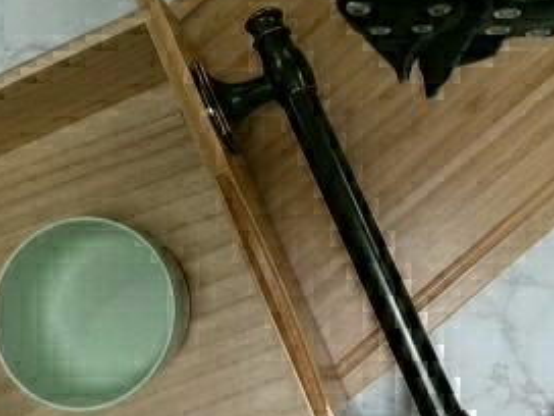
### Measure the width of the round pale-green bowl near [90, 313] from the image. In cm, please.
Approximately 11.8 centimetres

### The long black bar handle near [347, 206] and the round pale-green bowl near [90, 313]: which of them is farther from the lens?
The round pale-green bowl

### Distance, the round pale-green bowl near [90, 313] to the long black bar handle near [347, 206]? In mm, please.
Approximately 186 millimetres

